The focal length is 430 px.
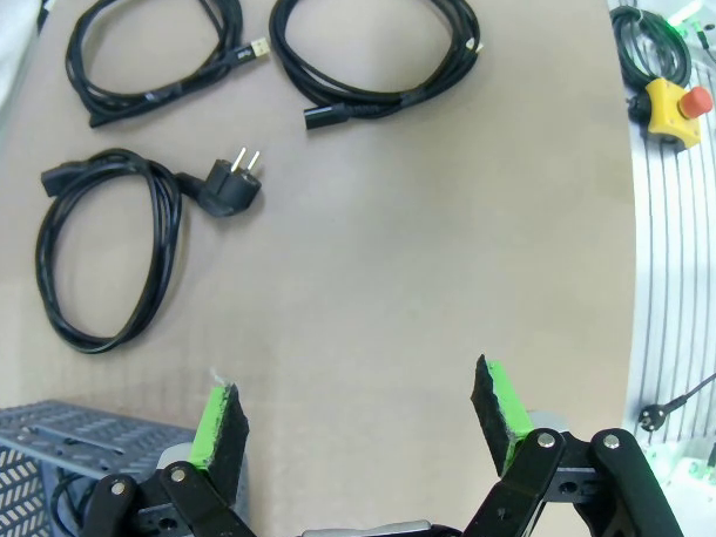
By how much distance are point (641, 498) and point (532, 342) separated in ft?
0.797

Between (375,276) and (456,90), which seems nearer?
(375,276)

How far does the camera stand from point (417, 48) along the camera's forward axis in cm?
33.0

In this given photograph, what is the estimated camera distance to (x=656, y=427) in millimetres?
395

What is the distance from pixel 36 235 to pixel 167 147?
14.4 cm

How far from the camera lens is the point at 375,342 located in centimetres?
29.8

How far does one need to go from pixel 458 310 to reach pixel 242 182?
0.584 ft

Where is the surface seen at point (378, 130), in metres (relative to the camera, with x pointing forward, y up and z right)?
(0.318, 0.107, 0.016)

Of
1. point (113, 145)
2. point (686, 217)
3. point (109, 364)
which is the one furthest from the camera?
point (686, 217)

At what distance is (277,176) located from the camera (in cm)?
31.0

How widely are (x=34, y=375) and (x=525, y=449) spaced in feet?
1.230

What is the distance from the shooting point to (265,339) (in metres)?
0.296

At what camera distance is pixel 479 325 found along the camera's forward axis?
302 mm

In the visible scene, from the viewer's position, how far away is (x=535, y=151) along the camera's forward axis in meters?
0.322

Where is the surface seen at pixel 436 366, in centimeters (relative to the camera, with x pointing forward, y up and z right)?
(29.7, -7.0, 5.6)

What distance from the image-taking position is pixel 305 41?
32.6cm

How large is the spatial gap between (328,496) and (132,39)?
0.432m

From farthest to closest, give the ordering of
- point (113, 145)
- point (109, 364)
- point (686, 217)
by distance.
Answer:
point (686, 217) > point (113, 145) > point (109, 364)

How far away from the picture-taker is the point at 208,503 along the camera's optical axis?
0.080 m

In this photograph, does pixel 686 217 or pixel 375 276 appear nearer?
pixel 375 276

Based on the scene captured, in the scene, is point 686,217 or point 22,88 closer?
point 22,88

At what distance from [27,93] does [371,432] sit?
0.455 meters

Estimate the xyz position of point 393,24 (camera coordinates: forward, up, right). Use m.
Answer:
(0.332, 0.216, 0.031)
